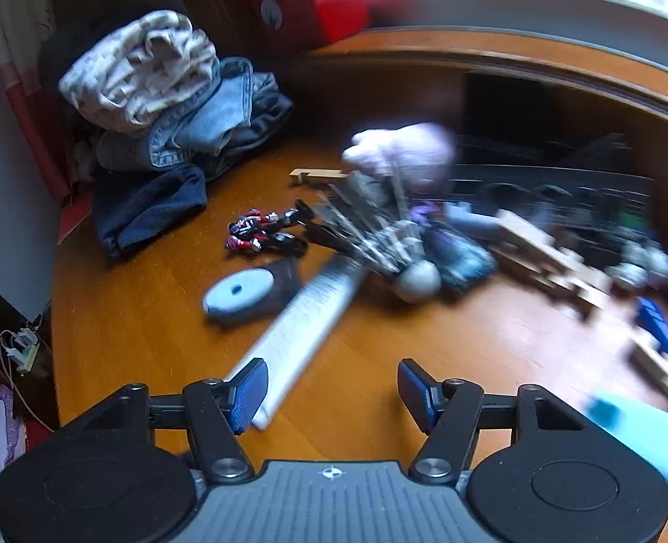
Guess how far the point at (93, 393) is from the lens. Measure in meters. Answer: 0.240 m
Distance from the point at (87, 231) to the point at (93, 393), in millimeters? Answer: 370 mm
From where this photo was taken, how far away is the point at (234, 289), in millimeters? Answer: 244 mm
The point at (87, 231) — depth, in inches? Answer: 19.1 in
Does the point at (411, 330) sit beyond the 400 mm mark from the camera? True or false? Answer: false
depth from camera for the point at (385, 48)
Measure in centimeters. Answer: 27.8 cm
